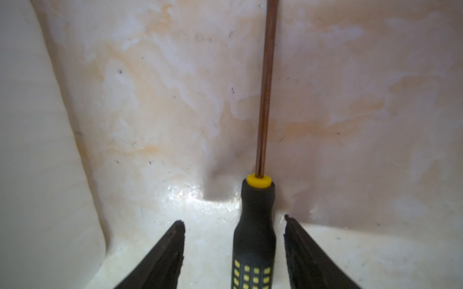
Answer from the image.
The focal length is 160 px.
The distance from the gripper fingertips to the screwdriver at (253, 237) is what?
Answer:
1.3 centimeters
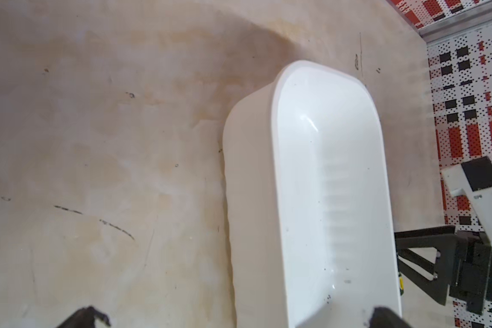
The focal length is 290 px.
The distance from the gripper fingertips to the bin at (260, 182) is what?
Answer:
9.8 centimeters
